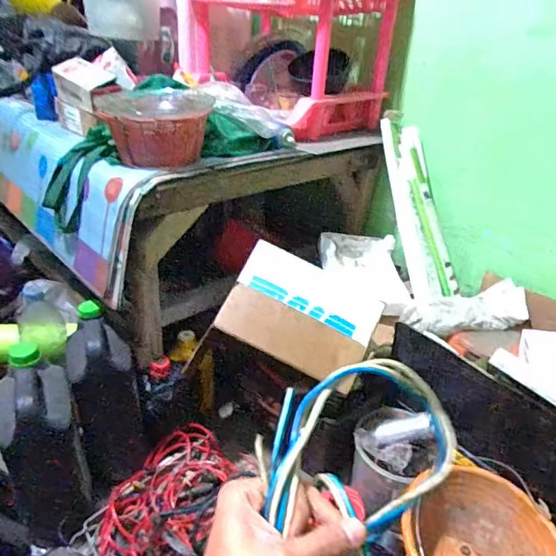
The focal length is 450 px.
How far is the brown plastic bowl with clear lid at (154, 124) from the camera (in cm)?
83.4
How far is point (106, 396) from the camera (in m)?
0.830
